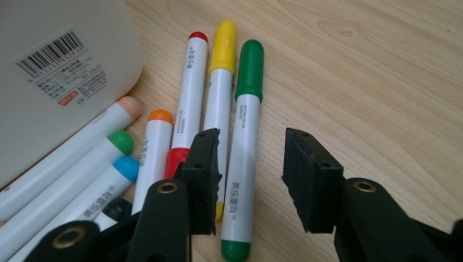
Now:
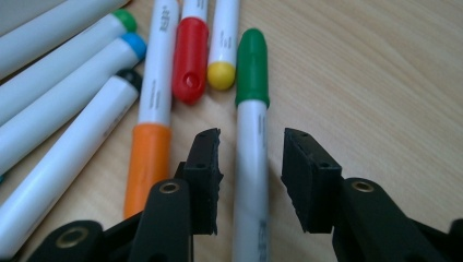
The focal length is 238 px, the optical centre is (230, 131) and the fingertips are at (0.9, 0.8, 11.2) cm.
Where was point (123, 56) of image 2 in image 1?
[115, 185]
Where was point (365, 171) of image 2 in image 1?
out of view
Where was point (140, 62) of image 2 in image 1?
[132, 184]
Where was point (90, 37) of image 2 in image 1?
[87, 164]
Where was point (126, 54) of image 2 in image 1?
[116, 182]
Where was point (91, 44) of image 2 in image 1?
[86, 171]
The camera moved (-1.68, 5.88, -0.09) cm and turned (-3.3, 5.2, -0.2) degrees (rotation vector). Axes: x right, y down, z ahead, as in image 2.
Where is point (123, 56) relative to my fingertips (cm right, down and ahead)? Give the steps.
In image 1: (115, 185)
Lens distortion: small
Corrected for the turn = (115, 185) rotated by (3.3, -5.2, 0.2) degrees = (88, 173)
Disparity in y = 173 - 56 = 117 px
Pixels from centre = 173 - 131 = 42 px
Depth = (focal length * move down - pixels from centre * move ahead) / disparity = (238 * 5.88 - 42 * (-0.09)) / 117 = (1399.44 - (-3.78)) / 117 = 1403.22 / 117 = 12.0 cm
Right of the camera = (x - centre x) * depth / focal length = (123 - 230) * 12.0 / 238 = -5.4 cm
Down from the camera = (y - centre y) * depth / focal length = (56 - 131) * 12.0 / 238 = -3.8 cm
From the fingertips = (right, down, depth) - fingertips = (-5.4, -3.8, 12.0) - (0.9, 0.8, 11.2) = (-6.3, -4.6, 0.8) cm
Would closing now pinch that exact spot? no
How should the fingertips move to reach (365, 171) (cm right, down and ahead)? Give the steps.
In image 1: out of view, so can't triangulate
Estimated depth ~ 11.9 cm
Right of the camera = (x - centre x) * depth / focal length = (365 - 230) * 11.9 / 238 = 6.8 cm
Down from the camera = (y - centre y) * depth / focal length = (171 - 131) * 11.9 / 238 = 2.0 cm
From the fingertips = (right, down, depth) - fingertips = (6.8, 2.0, 11.9) - (0.9, 0.8, 11.2) = (5.9, 1.2, 0.7) cm
Would closing now pinch that exact spot? no
